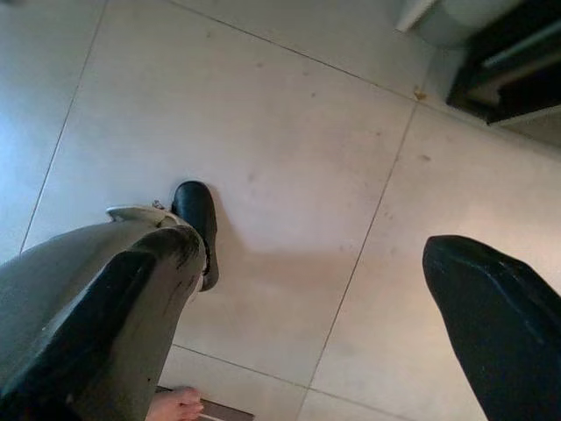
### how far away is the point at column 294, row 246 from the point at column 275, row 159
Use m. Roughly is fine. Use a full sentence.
A string stretched from the point at column 275, row 159 to the point at column 294, row 246 would measure 0.16 m.

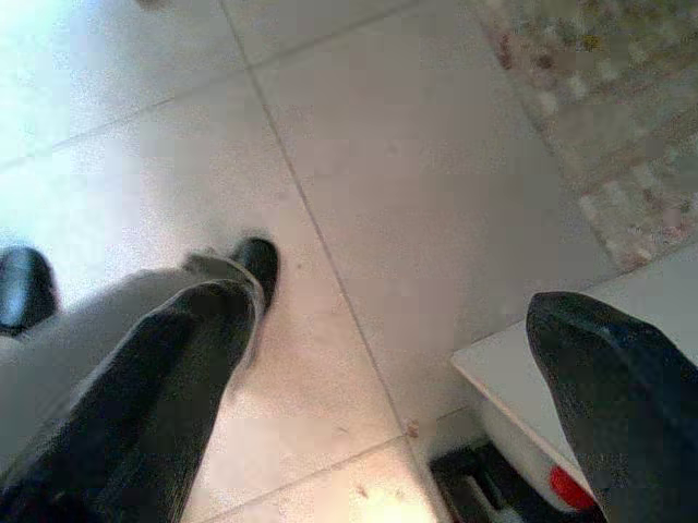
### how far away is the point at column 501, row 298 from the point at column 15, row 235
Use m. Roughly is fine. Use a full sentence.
A string stretched from the point at column 15, row 235 to the point at column 501, row 298 would measure 0.69 m.

